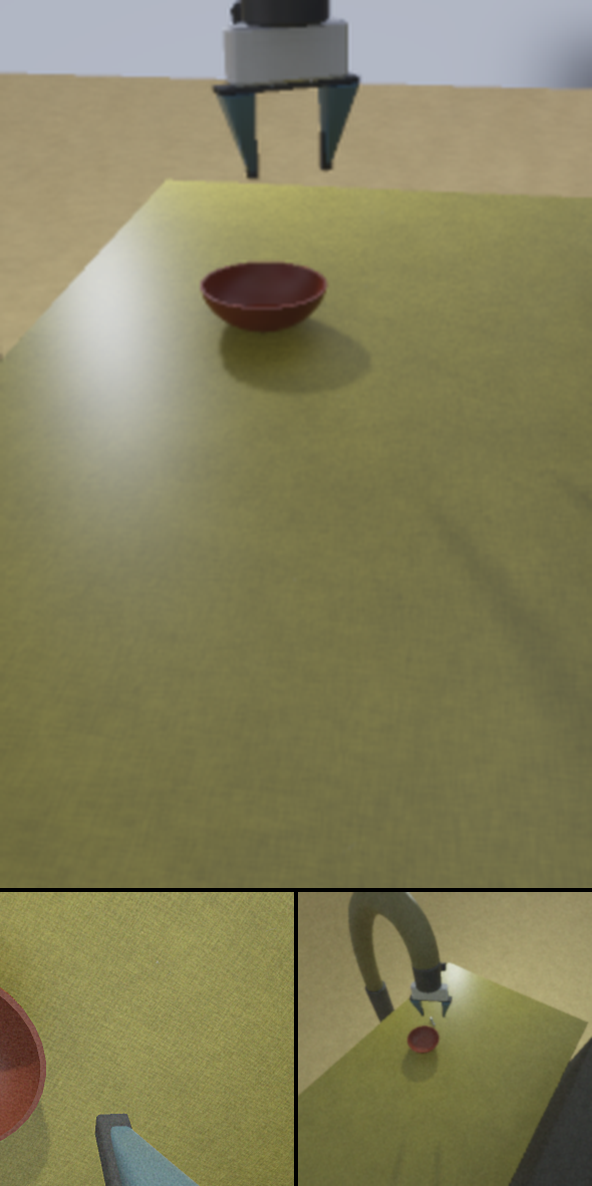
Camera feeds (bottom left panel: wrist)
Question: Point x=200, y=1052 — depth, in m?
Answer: around 0.28 m

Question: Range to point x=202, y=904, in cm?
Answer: around 23 cm

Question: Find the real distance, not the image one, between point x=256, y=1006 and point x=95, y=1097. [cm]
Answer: around 12 cm

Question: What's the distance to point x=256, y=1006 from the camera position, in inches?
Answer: around 11 in

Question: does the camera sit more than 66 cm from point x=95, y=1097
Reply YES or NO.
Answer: NO

